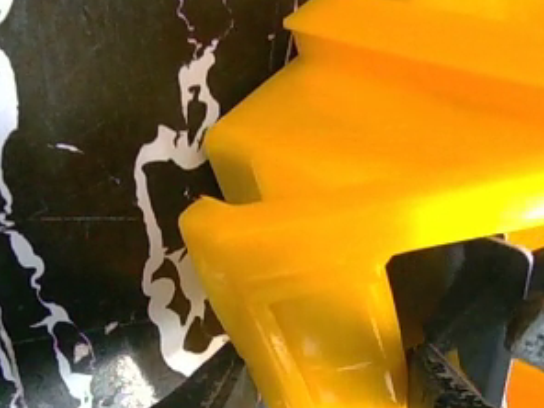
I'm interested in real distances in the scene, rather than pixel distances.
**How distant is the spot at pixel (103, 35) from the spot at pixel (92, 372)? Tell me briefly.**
About 2.4 in.

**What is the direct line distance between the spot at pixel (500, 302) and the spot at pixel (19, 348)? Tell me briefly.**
About 3.3 in.

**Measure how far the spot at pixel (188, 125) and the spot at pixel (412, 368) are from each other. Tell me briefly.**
roughly 2.4 in

